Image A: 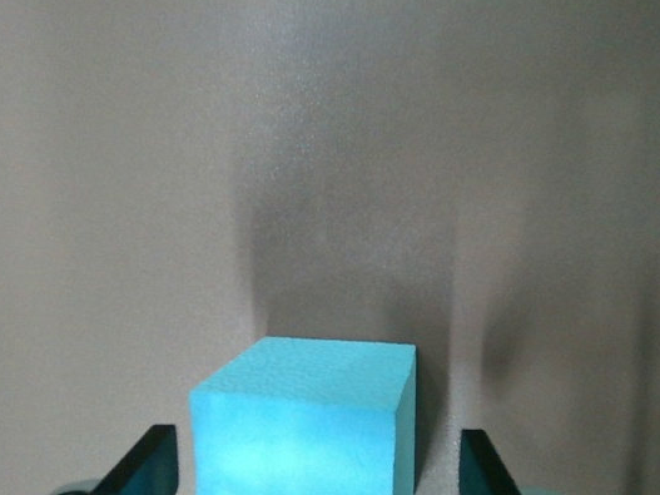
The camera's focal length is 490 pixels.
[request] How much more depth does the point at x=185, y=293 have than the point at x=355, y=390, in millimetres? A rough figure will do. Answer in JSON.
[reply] {"value_mm": 56}
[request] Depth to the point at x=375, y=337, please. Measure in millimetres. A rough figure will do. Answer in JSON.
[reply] {"value_mm": 180}
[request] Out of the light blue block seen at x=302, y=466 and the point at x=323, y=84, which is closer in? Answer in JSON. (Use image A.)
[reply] {"value": "light blue block seen at x=302, y=466"}
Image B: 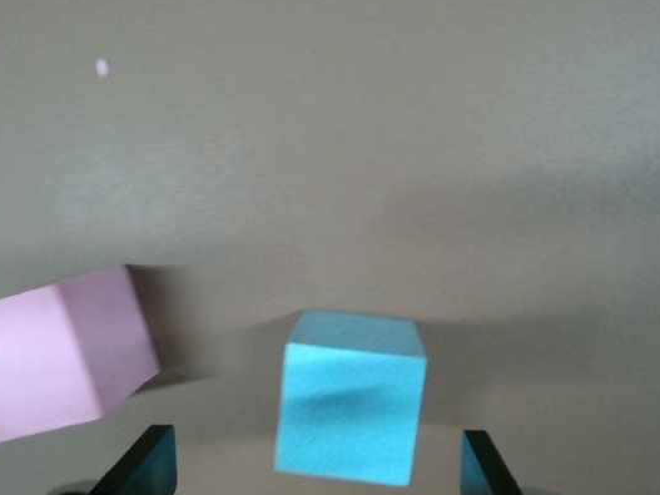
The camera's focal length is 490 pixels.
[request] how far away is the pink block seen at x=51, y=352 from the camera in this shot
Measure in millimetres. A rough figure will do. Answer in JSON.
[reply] {"value_mm": 215}
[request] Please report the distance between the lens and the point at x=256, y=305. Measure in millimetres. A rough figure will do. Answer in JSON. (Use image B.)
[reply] {"value_mm": 266}
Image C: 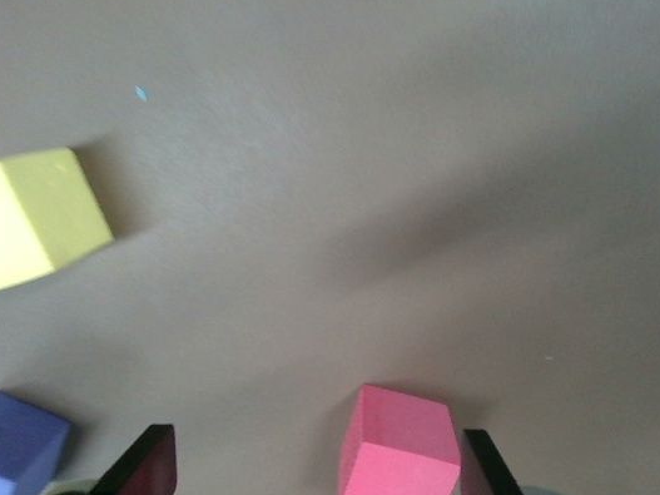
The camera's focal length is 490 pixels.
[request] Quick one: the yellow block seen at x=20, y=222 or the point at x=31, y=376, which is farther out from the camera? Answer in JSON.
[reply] {"value": "point at x=31, y=376"}
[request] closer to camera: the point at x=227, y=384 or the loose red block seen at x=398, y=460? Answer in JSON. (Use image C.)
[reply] {"value": "loose red block seen at x=398, y=460"}
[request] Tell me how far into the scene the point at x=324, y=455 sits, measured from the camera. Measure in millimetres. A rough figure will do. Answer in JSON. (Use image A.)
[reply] {"value_mm": 126}
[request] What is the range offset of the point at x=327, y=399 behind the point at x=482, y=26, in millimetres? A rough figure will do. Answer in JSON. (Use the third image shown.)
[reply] {"value_mm": 66}
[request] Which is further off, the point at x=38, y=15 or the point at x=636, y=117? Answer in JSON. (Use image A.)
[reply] {"value": "point at x=38, y=15"}
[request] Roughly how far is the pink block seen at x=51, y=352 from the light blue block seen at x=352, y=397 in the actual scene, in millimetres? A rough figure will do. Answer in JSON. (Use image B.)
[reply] {"value_mm": 133}
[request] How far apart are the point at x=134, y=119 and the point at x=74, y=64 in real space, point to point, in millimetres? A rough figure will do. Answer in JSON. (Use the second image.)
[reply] {"value_mm": 41}
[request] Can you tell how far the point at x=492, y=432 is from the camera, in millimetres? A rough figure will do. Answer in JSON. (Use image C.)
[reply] {"value_mm": 326}
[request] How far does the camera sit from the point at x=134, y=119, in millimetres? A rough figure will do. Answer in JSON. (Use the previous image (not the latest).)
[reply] {"value_mm": 261}
